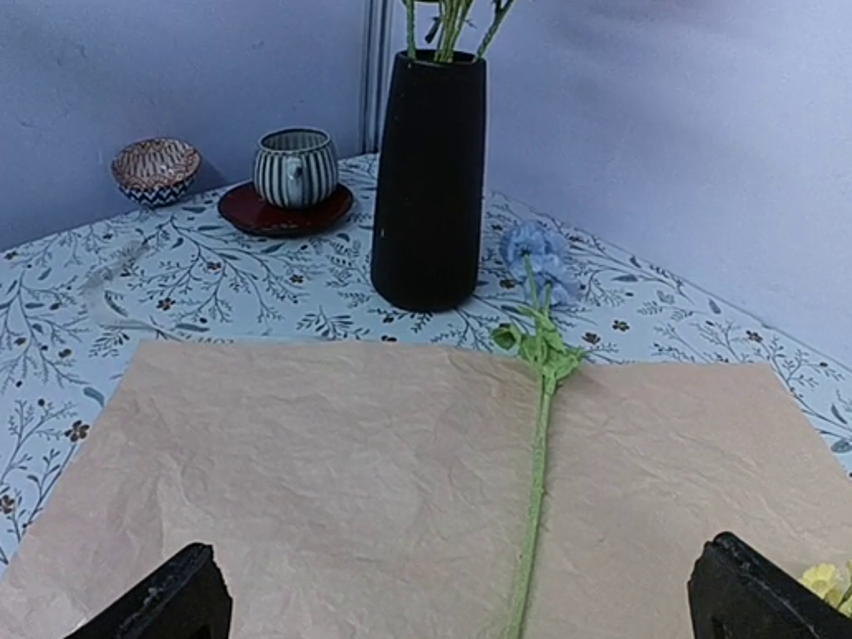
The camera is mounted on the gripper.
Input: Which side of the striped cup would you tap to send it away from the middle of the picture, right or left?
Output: right
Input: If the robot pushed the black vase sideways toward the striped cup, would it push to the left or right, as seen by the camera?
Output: left
